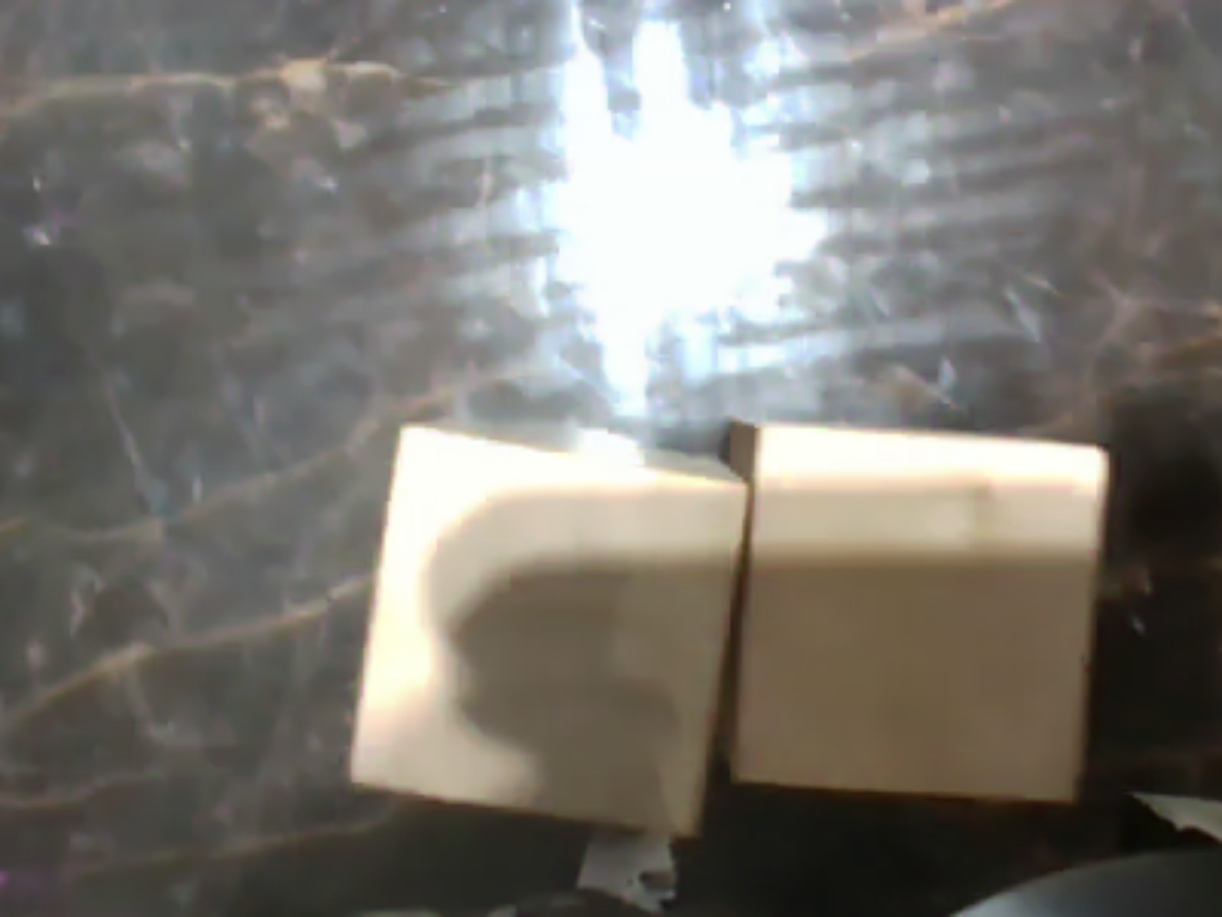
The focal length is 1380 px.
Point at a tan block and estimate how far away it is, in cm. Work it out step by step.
Pixel: (560, 548)
Edges: (377, 595), (722, 647)
Apparent size = sqrt((722 - 377)^2 + (647 - 595)^2) = 349 px
True size ≈ 4.7 cm
Depth = focal length * true size / apparent size = 1380 * 4.7 / 349 = 18.6 cm
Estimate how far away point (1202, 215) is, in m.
0.23
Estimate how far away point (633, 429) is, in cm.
23.3
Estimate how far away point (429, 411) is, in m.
0.23
